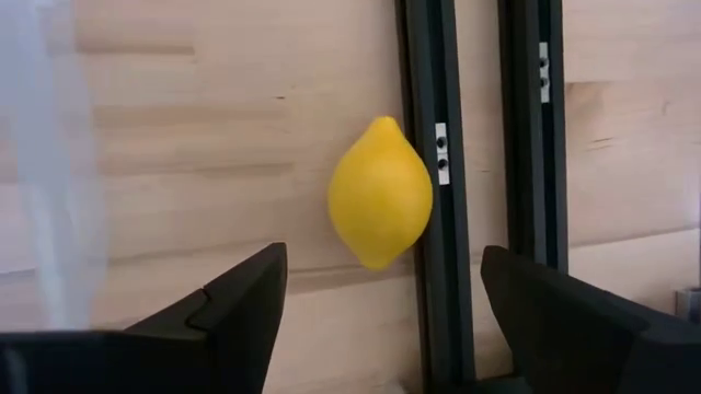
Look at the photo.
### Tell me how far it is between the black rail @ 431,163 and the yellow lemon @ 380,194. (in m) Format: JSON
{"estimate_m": 0.035}

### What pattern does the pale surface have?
It has a light wood grain with some darker streaks.

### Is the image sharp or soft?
The image is slightly soft, with little fine detail.

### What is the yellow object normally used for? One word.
Food

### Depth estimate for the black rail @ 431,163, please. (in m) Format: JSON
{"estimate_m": 0.161}

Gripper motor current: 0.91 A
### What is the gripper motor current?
0.91 A

